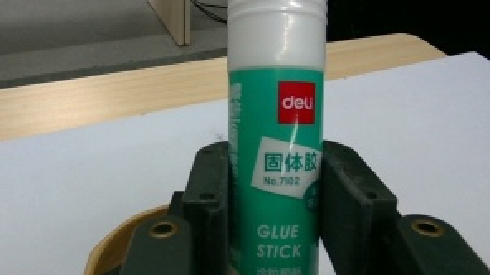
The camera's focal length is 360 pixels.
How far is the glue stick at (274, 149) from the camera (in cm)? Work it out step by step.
Actual size ≈ 1.9 cm
Opposite edges: (230, 149), (320, 149)
Apparent size = 320 - 230 = 90 px
Depth = focal length * actual size / apparent size = 360 * 1.9 / 90 = 7.6 cm
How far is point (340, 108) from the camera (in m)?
0.32
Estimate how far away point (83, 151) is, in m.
0.25
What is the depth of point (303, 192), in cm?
7.6
